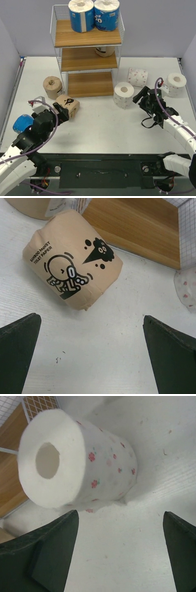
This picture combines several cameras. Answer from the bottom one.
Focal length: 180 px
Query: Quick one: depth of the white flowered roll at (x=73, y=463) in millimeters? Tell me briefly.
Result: Close to 177 millimetres.
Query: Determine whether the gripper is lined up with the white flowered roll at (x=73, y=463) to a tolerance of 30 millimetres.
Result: no
